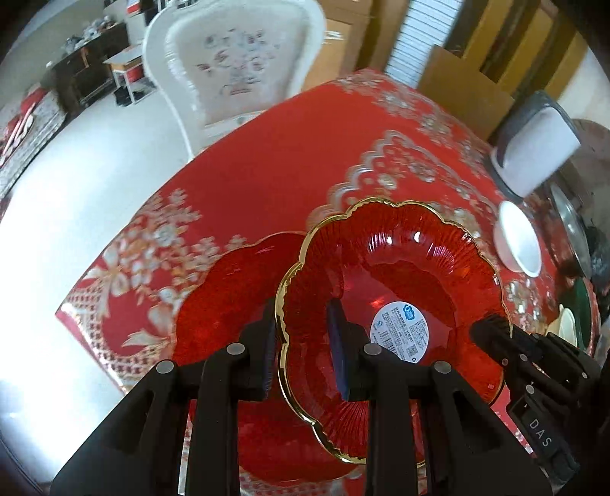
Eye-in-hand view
How much distance separates the camera from the red scalloped dish at (400, 275) in metres? Digits only.
0.150
Checking: how far is the spot at (184, 326) from my camera right now in metres? Digits only.
0.153
Who's farther from the camera here, the spot at (323, 272) or the spot at (342, 55)?
spot at (342, 55)
